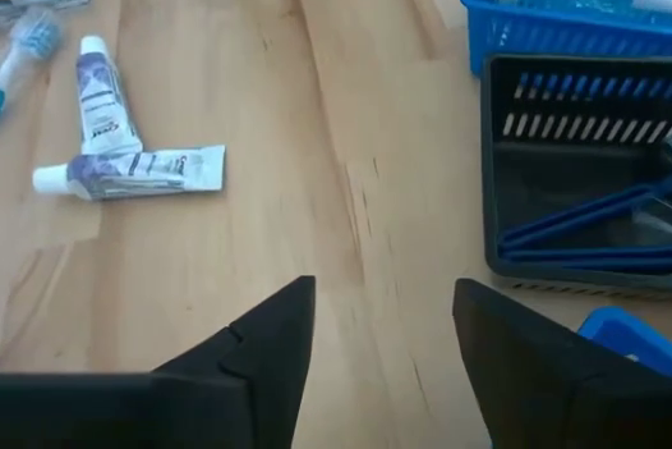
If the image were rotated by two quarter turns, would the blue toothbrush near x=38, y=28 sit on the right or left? right
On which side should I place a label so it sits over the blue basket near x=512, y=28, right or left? right
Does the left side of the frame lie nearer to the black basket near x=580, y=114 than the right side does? no
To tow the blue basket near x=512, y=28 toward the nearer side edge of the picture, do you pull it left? no
